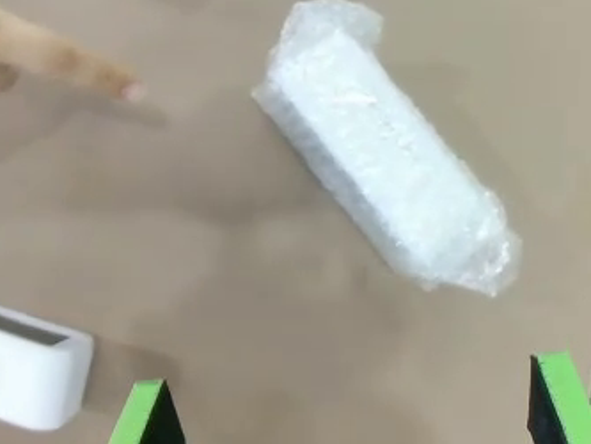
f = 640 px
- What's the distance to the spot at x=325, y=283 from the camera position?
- Depth: 15.9 in.
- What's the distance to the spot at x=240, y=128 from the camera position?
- Depth: 16.0 in.
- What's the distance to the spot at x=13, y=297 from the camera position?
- Depth: 15.6 in.
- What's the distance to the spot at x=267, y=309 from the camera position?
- Depth: 15.8 in.
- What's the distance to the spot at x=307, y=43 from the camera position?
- Depth: 13.1 in.
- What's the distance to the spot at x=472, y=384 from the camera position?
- Depth: 15.9 in.
